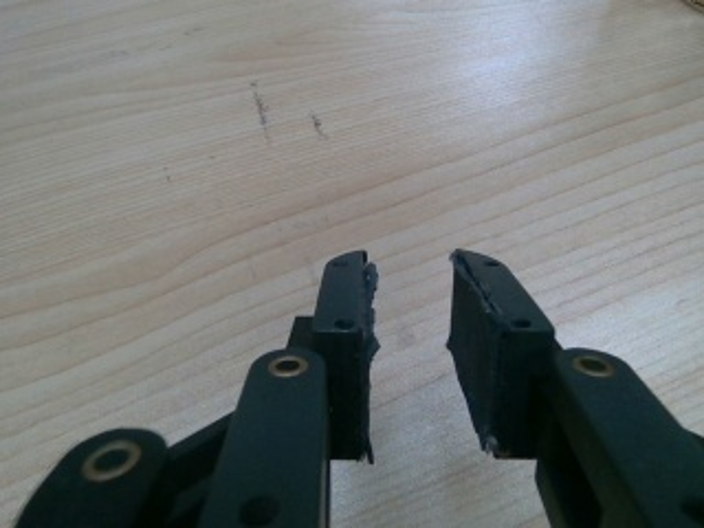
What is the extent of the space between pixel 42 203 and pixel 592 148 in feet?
0.707

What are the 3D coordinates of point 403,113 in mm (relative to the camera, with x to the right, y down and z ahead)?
(22, -63, 199)

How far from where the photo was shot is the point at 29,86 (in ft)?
0.761

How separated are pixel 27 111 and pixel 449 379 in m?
0.223

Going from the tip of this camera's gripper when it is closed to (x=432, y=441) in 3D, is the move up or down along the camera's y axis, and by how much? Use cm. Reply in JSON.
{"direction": "down", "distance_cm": 4.1}

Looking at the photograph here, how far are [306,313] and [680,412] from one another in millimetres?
110

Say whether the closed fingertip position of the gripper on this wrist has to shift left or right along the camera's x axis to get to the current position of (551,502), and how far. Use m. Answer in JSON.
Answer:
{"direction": "right", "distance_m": 0.018}

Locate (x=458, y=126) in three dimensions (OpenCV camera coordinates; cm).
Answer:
(4.3, -5.6, 19.2)

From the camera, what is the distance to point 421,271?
0.158 meters

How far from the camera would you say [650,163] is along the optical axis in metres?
0.174

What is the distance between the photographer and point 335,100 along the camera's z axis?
0.680 feet

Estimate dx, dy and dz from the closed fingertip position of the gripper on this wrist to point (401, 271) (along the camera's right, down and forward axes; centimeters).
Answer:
(0.5, -0.5, 4.5)

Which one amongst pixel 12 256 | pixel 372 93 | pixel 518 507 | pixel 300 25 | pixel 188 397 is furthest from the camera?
pixel 300 25

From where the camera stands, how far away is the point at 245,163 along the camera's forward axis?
192mm

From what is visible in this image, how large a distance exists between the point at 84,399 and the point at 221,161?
99 mm

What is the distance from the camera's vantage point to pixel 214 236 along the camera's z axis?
17.4cm

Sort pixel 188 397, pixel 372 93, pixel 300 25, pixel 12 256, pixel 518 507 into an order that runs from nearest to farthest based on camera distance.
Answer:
1. pixel 518 507
2. pixel 188 397
3. pixel 12 256
4. pixel 372 93
5. pixel 300 25

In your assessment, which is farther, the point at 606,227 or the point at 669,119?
the point at 669,119

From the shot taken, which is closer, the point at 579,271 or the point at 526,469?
the point at 526,469

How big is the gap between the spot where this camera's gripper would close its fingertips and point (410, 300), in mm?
40

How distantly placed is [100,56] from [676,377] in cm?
27.9

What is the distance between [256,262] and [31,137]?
13.0 centimetres

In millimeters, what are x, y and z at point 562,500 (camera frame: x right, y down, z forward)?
(30, 34, 67)

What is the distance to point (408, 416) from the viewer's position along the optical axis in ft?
0.436

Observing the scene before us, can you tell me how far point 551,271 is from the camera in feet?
0.504

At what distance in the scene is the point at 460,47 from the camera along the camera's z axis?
0.721 ft

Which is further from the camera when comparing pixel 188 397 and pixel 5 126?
pixel 5 126
